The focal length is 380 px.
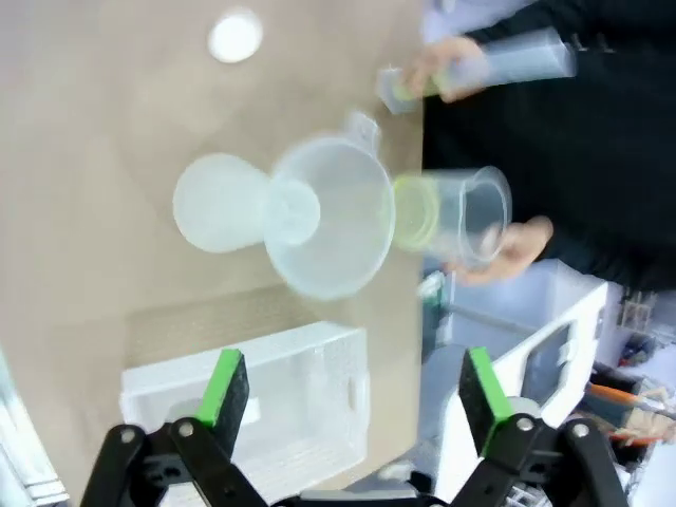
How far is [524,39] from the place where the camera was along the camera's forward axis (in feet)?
1.384

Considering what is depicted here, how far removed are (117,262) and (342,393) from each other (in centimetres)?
33.6

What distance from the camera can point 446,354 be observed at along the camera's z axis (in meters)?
2.182

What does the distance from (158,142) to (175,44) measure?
4.22 inches

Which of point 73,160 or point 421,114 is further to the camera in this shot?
point 421,114

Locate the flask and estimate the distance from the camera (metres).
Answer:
(218,202), 0.394 metres

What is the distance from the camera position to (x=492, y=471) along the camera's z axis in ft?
0.248

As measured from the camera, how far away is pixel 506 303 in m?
2.623

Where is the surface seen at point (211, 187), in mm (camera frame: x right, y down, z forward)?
(-137, -76, 387)

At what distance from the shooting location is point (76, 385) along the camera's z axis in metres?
0.321

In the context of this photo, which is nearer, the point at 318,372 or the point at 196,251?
the point at 196,251

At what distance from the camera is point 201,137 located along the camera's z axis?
370 millimetres

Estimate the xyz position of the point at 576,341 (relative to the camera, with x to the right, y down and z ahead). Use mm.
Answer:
(923, 324, 1275)

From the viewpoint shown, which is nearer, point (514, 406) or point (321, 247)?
point (514, 406)

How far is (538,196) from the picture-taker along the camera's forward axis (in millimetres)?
495

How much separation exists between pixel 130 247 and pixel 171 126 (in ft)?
0.428

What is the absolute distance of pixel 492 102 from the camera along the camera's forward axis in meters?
0.491

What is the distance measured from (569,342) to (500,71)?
1.223 meters
